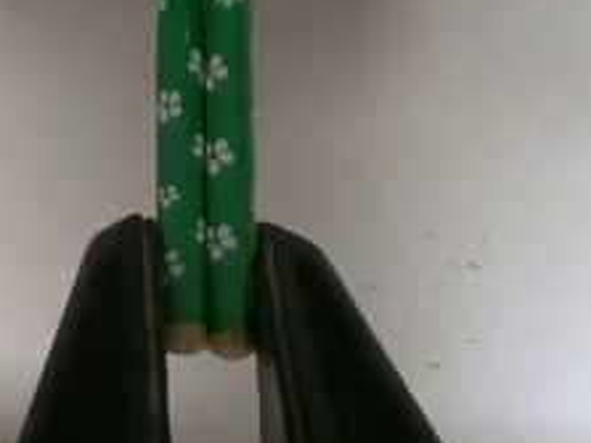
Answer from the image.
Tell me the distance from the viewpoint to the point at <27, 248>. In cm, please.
22.3 cm
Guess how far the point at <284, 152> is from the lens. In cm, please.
21.6 cm
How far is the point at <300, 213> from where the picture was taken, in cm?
21.9 cm
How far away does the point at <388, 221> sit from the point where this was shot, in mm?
220 mm
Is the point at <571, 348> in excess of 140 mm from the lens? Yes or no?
yes
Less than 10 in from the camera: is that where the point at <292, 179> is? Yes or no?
yes
